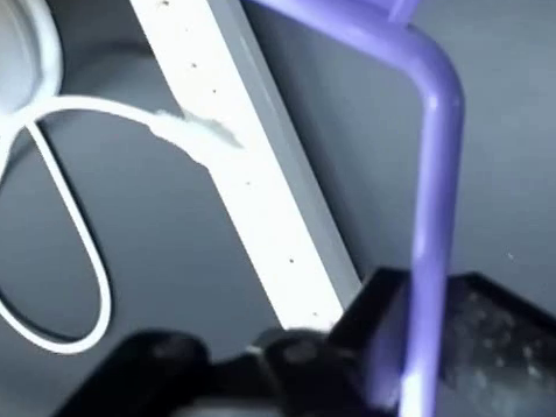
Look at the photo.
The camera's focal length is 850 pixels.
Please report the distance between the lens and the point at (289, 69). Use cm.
53.6 cm from the camera.

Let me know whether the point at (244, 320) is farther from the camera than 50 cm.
yep

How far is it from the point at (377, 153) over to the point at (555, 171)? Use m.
Looks like 0.107 m.

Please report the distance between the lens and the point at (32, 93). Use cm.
I'd say 59.6 cm.

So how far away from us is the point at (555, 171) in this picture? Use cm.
Approximately 49.2 cm.

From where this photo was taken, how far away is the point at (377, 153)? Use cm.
About 53.4 cm from the camera.

